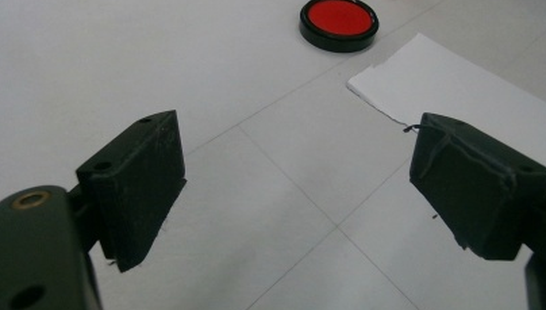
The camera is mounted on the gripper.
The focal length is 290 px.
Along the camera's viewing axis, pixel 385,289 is 5.7in out.
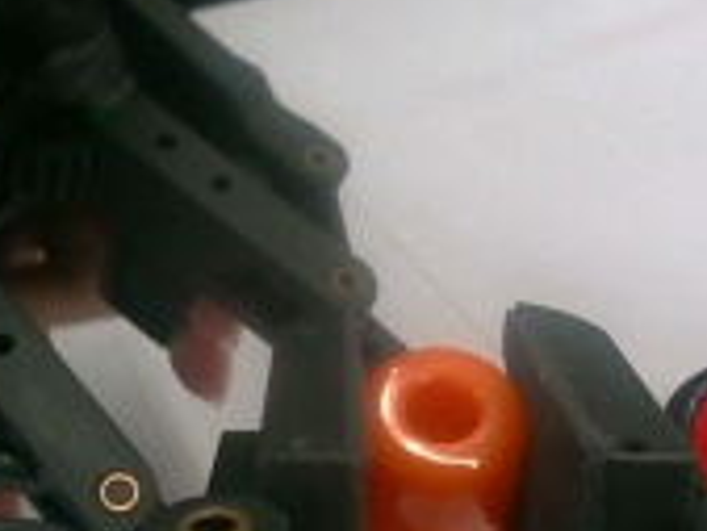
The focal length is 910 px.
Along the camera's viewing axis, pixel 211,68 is 5.6in out.
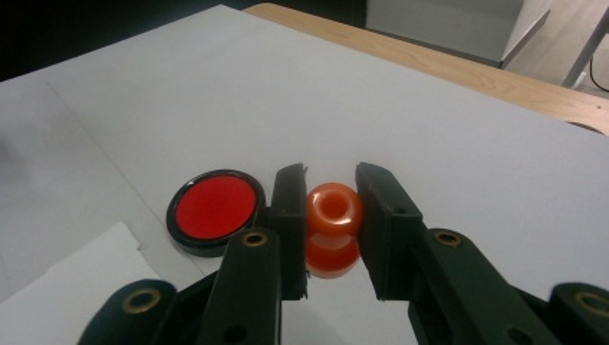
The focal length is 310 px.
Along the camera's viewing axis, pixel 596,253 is 7.3in out.
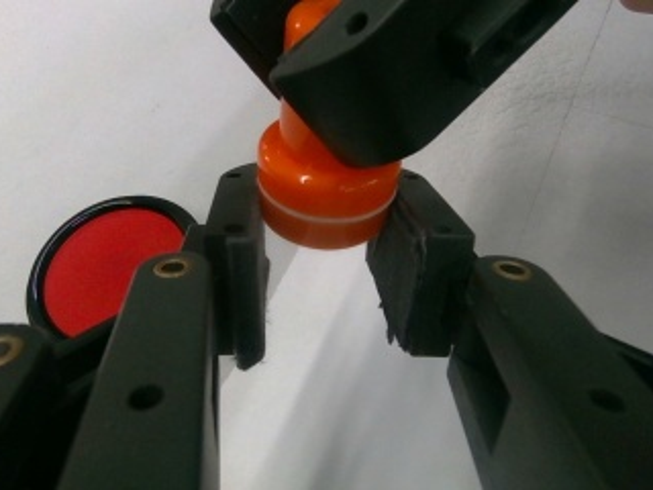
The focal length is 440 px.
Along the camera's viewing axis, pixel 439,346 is 3.5in out.
